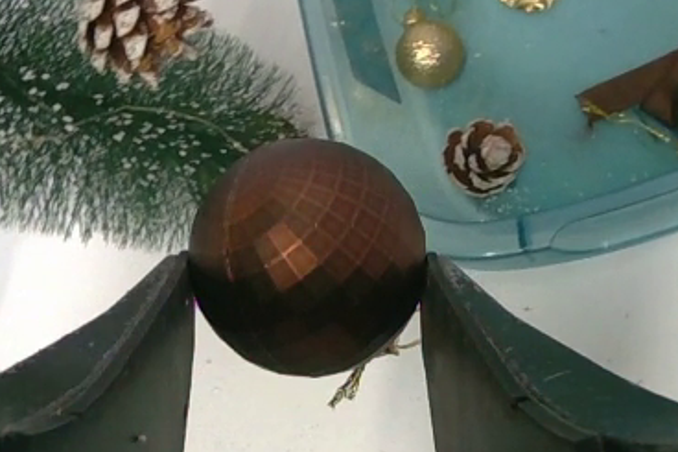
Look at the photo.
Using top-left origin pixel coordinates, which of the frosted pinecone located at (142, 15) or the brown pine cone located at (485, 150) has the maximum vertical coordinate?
The brown pine cone.
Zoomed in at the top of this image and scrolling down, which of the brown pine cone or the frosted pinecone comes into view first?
The frosted pinecone.
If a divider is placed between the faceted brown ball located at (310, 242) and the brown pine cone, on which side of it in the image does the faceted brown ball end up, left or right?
Left.
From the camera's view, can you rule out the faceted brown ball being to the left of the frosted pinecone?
Yes.
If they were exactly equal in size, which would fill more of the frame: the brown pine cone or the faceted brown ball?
The faceted brown ball.
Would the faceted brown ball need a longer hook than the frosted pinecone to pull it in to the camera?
No.
